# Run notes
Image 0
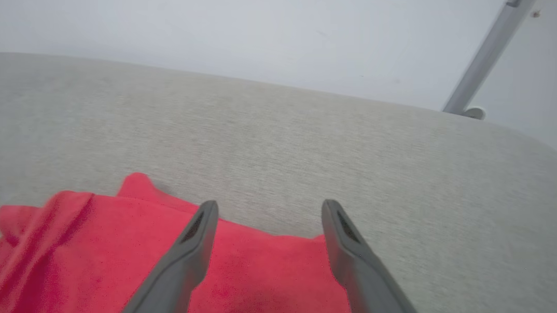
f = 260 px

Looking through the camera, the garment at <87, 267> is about 13.6 centimetres away.
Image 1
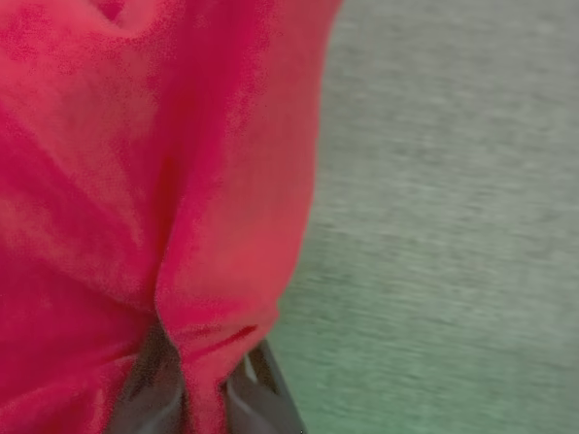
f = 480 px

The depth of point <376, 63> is 10.7 centimetres.
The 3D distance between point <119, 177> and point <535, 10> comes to 9.4 centimetres.
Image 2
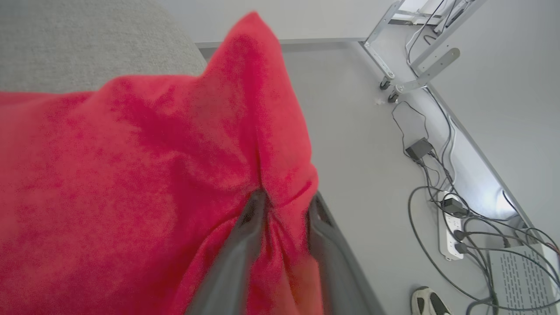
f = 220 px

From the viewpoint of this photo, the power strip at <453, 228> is 71.1 centimetres away.
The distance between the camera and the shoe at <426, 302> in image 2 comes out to 55.8 centimetres.
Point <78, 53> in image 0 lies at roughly 58.5 centimetres from the camera.
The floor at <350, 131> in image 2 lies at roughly 76.6 centimetres from the camera.
